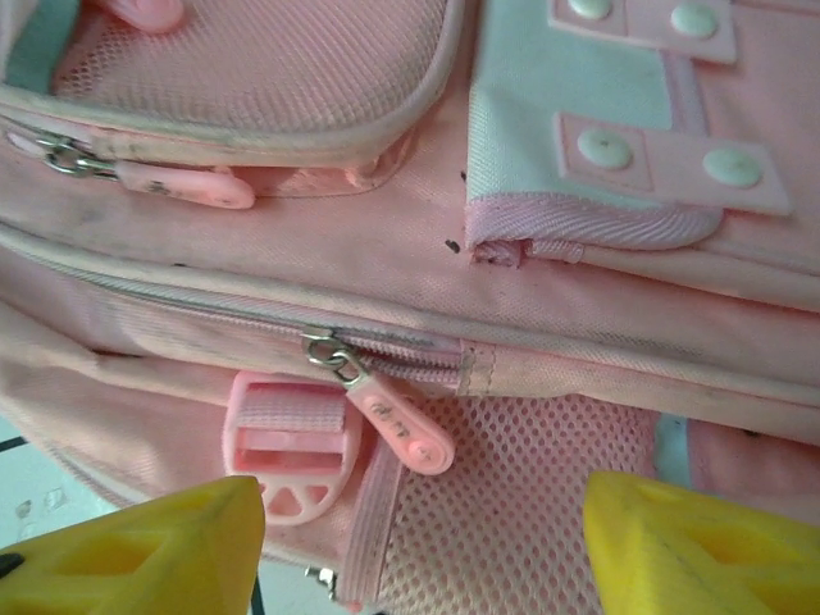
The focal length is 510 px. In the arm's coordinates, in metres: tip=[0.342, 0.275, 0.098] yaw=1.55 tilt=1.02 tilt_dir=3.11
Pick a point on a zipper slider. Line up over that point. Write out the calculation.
Zipper slider: pixel (419, 442)
Spot straight below the gripper: (419, 524)
Offset right in the picture ≈ 0.000 m
Offset up in the picture ≈ 0.016 m
Picture right, in the arm's axes = (cos(yaw), sin(yaw)) = (cos(1.55), sin(1.55)) = (0.021, 1.000)
Picture up, in the arm's axes = (-sin(yaw), cos(yaw)) = (-1.000, 0.021)
Move = offset right * picture right + offset up * picture up = 0.000 * (0.021, 1.000) + 0.016 * (-1.000, 0.021) = (-0.016, 0.000) m
Goal = tip + move = (0.342, 0.275) + (-0.016, 0.000) = (0.326, 0.275) m
Length of the move = sqrt((-0.016)^2 + 0.000^2) = 0.016 m
Lined up already (within 0.02 m)? 0.016 < 0.02, so yes
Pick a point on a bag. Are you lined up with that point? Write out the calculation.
Bag: pixel (423, 402)
Spot straight below the gripper: (419, 524)
Offset right in the picture ≈ 0.001 m
Offset up in the picture ≈ 0.028 m
Picture right, in the arm's axes = (cos(yaw), sin(yaw)) = (cos(1.55), sin(1.55)) = (0.021, 1.000)
Picture up, in the arm's axes = (-sin(yaw), cos(yaw)) = (-1.000, 0.021)
Move = offset right * picture right + offset up * picture up = 0.001 * (0.021, 1.000) + 0.028 * (-1.000, 0.021) = (-0.028, 0.002) m
Goal = tip + move = (0.342, 0.275) + (-0.028, 0.002) = (0.314, 0.277) m
Length of the move = sqrt((-0.028)^2 + 0.002^2) = 0.028 m
Lined up (within 0.02 m)? 0.028 >= 0.02, so no
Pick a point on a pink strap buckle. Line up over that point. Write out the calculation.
Pink strap buckle: pixel (291, 434)
Spot straight below the gripper: (419, 524)
Offset right in the picture ≈ -0.030 m
Offset up in the picture ≈ 0.018 m
Picture right, in the arm's axes = (cos(yaw), sin(yaw)) = (cos(1.55), sin(1.55)) = (0.021, 1.000)
Picture up, in the arm's axes = (-sin(yaw), cos(yaw)) = (-1.000, 0.021)
Move = offset right * picture right + offset up * picture up = -0.030 * (0.021, 1.000) + 0.018 * (-1.000, 0.021) = (-0.019, -0.030) m
Goal = tip + move = (0.342, 0.275) + (-0.019, -0.030) = (0.323, 0.245) m
Length of the move = sqrt((-0.019)^2 + (-0.030)^2) = 0.036 m
Lined up already (within 0.02 m)? 0.036 >= 0.02, so no
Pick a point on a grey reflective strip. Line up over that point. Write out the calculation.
Grey reflective strip: pixel (39, 50)
Spot straight below the gripper: (419, 524)
Offset right in the picture ≈ -0.086 m
Offset up in the picture ≈ 0.092 m
Picture right, in the arm's axes = (cos(yaw), sin(yaw)) = (cos(1.55), sin(1.55)) = (0.021, 1.000)
Picture up, in the arm's axes = (-sin(yaw), cos(yaw)) = (-1.000, 0.021)
Move = offset right * picture right + offset up * picture up = -0.086 * (0.021, 1.000) + 0.092 * (-1.000, 0.021) = (-0.094, -0.084) m
Goal = tip + move = (0.342, 0.275) + (-0.094, -0.084) = (0.248, 0.191) m
Length of the move = sqrt((-0.094)^2 + (-0.084)^2) = 0.126 m
Lined up already (within 0.02 m)? 0.126 >= 0.02, so no
